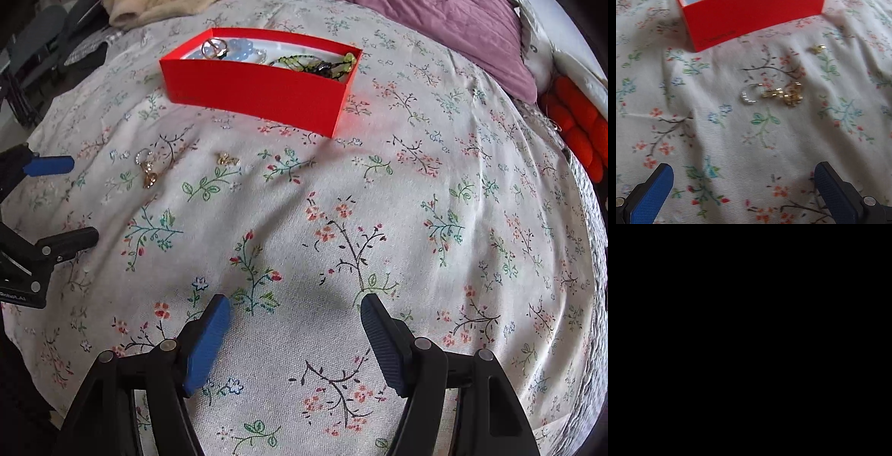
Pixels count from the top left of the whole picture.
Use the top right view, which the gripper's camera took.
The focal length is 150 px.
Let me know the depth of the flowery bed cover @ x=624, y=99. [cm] Approximately 14.3 centimeters.
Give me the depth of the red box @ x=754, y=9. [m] Around 0.164 meters.
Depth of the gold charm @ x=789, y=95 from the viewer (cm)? It's 14.7 centimeters away.
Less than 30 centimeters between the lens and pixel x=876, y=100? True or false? True
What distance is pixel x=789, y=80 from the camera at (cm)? About 15.3 centimeters from the camera.
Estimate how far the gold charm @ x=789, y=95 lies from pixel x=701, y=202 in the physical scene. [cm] Looks like 10.7 centimeters.
